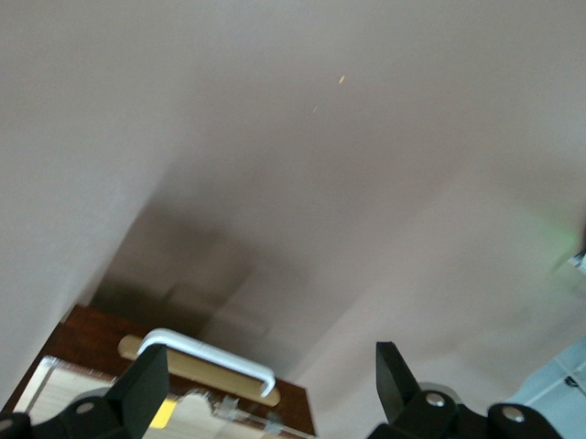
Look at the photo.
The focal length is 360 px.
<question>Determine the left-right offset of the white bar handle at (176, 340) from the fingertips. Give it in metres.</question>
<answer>0.116 m to the left</answer>
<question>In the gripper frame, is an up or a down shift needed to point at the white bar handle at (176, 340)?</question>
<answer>down</answer>
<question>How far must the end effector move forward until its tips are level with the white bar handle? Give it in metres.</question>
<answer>0.208 m</answer>
